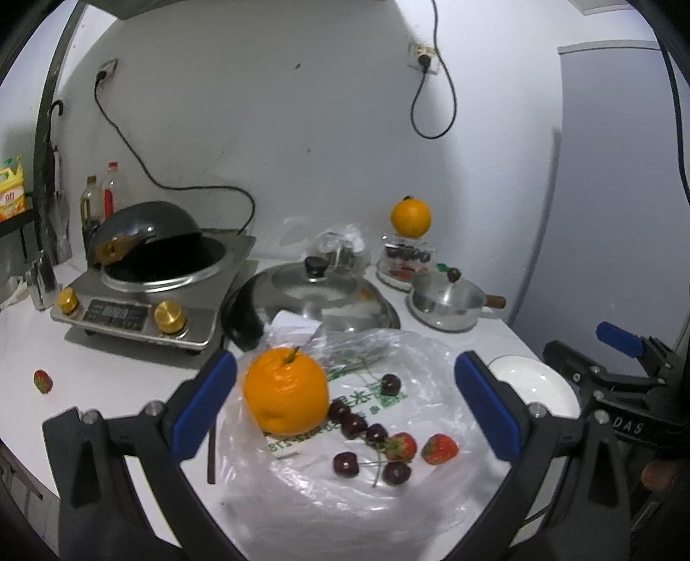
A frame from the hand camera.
Query: For the orange seen at (x=285, y=391) and point (x=440, y=196), which is farther from the camera?
Result: point (x=440, y=196)
Query: For point (x=491, y=339) and point (x=356, y=402), which is farther from the camera?
Result: point (x=491, y=339)
Query: For point (x=204, y=423) and point (x=394, y=437), which is farther from the camera?
Result: point (x=394, y=437)
Query: For point (x=311, y=162) and point (x=499, y=248), which is farther from the camera?
Result: point (x=499, y=248)
Query: how far away is point (x=491, y=339) from the orange seen at (x=285, y=391)
In centimeters, please. Round it.
Result: 44 cm
Query: need distance point (x=440, y=196) to point (x=311, y=162)
In centimeters, please. Round it.
Result: 38 cm
